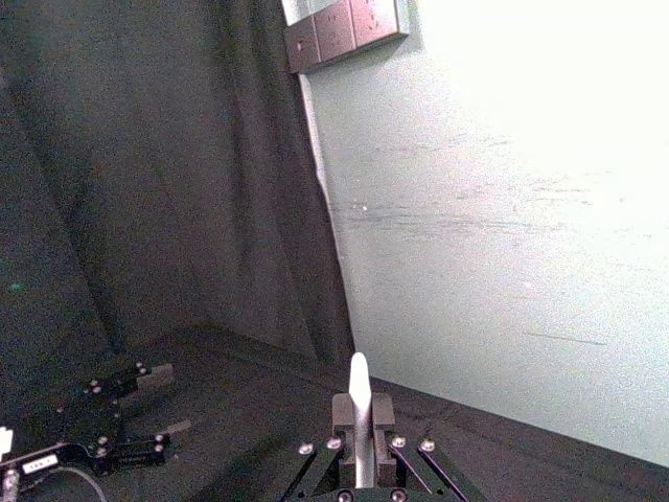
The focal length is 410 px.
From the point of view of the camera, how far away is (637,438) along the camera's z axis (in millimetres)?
649

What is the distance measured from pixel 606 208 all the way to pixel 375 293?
1.559 feet

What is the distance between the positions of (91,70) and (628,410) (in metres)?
1.048

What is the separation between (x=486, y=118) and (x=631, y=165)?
214 millimetres

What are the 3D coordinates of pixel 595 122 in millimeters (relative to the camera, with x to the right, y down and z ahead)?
(363, -179, 566)

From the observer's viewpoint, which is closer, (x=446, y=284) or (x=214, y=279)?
(x=446, y=284)

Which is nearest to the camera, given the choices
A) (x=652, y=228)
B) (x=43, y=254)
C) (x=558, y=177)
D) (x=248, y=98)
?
(x=652, y=228)

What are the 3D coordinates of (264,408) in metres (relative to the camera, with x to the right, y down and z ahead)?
(-0.089, 0.204, 0.534)

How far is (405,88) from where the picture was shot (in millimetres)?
736

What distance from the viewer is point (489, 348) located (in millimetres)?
773

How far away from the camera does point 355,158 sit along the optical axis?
0.851 m

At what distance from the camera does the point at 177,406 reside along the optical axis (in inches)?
22.73

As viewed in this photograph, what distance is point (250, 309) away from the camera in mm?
924

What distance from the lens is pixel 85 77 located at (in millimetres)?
696

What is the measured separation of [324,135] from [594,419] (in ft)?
2.401

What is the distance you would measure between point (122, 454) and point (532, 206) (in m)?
0.629

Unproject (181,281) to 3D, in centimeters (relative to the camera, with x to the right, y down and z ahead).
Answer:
(-31.6, 6.2, 85.3)

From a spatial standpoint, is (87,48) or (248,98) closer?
(87,48)

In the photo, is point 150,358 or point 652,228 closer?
point 652,228

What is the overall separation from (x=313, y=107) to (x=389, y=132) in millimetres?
201

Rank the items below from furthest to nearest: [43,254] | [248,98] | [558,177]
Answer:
[248,98] → [43,254] → [558,177]

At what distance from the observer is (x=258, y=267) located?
3.002 ft

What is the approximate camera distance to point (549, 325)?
0.688 m
